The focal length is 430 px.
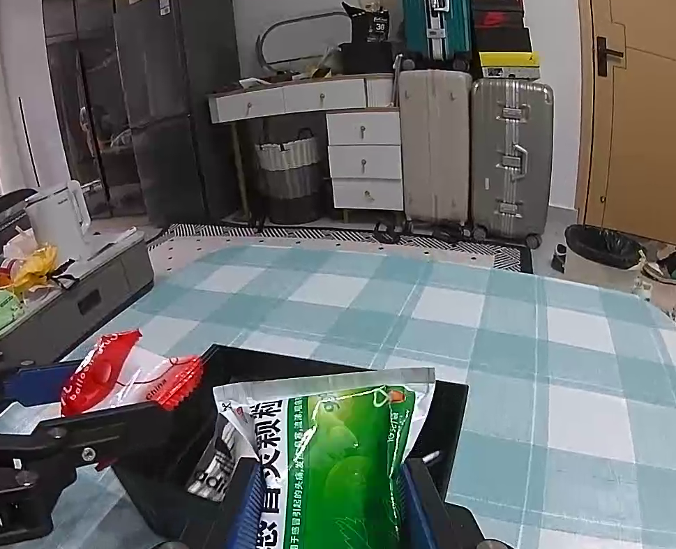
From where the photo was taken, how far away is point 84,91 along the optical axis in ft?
7.752

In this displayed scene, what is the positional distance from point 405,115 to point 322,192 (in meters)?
0.627

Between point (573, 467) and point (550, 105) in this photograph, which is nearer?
point (573, 467)

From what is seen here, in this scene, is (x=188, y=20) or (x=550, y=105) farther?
(x=188, y=20)

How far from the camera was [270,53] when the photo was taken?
2.227 meters

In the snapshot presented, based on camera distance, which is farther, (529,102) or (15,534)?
(529,102)

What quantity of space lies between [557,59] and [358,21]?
38.89 inches

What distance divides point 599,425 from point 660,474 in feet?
0.226

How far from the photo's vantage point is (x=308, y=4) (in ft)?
6.747

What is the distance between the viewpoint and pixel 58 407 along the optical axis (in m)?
0.344

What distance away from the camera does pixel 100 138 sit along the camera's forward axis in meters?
2.542

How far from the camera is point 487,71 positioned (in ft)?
5.374

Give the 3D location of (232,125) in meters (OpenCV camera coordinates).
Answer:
(-0.554, -0.830, 2.188)

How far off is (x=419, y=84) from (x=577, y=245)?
100.2cm

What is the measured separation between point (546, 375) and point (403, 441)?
292 mm

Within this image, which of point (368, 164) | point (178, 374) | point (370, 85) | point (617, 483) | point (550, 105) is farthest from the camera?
point (368, 164)

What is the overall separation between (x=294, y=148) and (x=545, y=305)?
1772 millimetres

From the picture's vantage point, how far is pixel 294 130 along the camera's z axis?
2.378 m

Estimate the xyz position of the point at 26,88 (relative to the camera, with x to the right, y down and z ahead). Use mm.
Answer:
(-2344, -1620, 2463)

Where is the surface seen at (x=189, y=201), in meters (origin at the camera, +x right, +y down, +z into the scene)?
(-0.846, -0.446, 2.364)

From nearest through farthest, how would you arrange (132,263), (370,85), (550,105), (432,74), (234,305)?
(234,305) → (132,263) → (550,105) → (432,74) → (370,85)

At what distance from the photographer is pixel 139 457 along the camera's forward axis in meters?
0.212

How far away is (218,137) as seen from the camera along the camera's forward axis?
7.452 feet
